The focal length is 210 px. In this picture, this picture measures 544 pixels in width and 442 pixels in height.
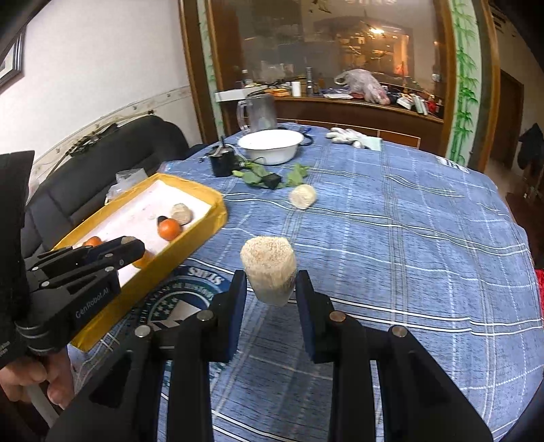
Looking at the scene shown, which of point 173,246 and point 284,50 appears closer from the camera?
point 173,246

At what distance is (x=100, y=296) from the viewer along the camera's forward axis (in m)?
0.094

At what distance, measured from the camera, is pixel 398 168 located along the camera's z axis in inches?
15.21

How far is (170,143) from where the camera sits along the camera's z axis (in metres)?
1.054

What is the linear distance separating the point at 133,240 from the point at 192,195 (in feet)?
0.589

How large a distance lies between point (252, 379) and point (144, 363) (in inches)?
5.18

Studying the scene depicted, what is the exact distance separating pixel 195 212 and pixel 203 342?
0.287m

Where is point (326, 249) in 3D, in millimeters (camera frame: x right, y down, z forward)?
(70, 31, 247)

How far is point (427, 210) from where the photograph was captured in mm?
280

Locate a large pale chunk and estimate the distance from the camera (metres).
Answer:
(269, 269), 0.105 metres

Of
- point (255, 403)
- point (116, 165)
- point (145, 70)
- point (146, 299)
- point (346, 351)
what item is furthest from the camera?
point (145, 70)

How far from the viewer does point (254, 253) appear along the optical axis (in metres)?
0.109

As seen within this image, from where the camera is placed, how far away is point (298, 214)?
11.78 inches

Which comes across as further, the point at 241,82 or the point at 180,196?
the point at 241,82

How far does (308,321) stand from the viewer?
0.076 m

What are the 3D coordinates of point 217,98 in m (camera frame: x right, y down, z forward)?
(-0.285, -0.684, 0.967)

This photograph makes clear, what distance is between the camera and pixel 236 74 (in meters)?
0.999

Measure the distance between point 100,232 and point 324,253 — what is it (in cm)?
39.2
